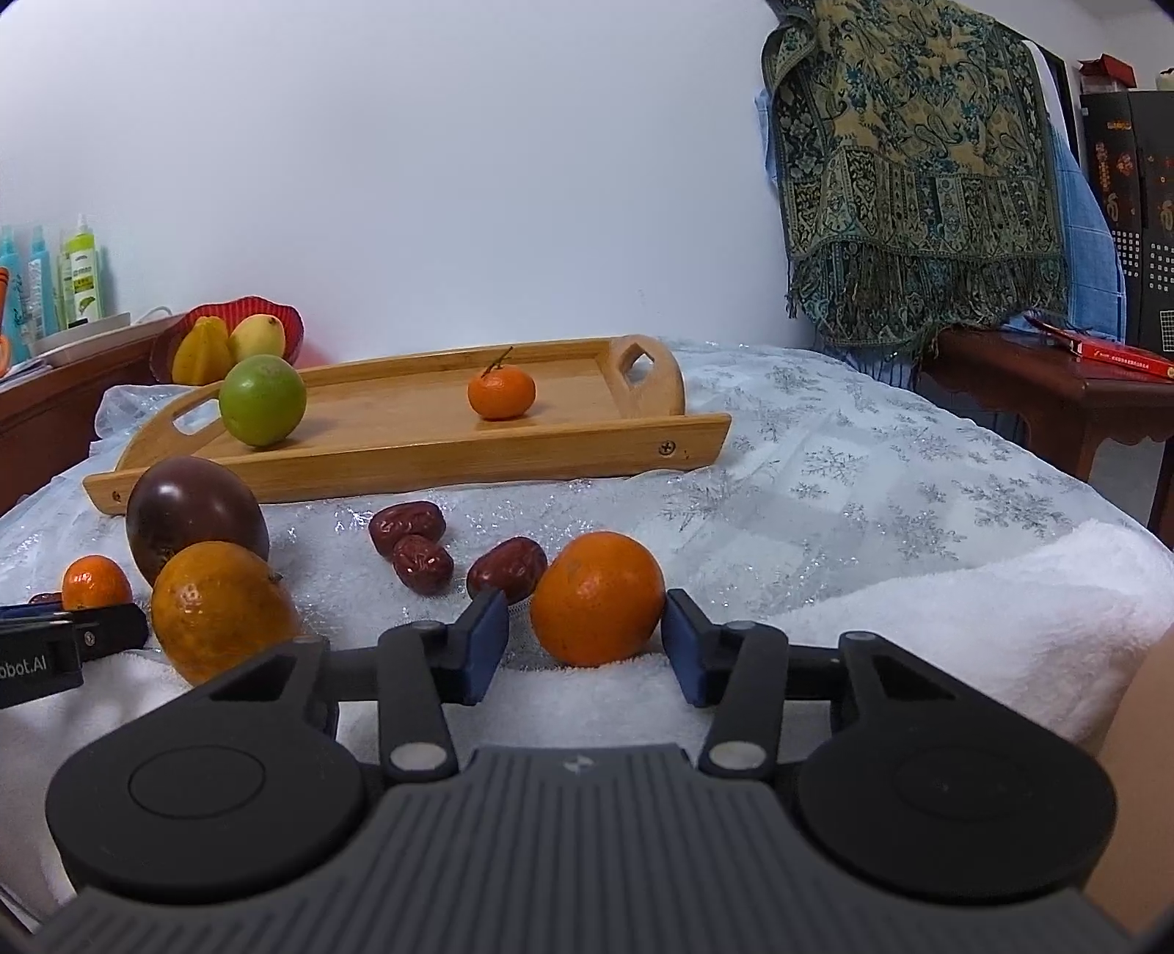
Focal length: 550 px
If a torch held at the camera lights two identical objects, which ends up lit more weakly, the small tangerine at (501, 393) or the dark purple fruit at (195, 514)?
(A) the small tangerine
(B) the dark purple fruit
-> (A)
A vertical line sweeps across the photo from right to left. Which does it reach last, the small tangerine at (501, 393) or the green fruit at (263, 401)?
(A) the green fruit
(B) the small tangerine
-> (A)
Is it correct to say that the dark purple fruit at (195, 514) sits nearer to the camera than the small tangerine at (501, 393)?
(A) yes
(B) no
-> (A)
In a horizontally flipped copy of this photo, which side of the small tangerine at (501, 393) would the dark purple fruit at (195, 514) be on: left or right?
(A) left
(B) right
-> (B)
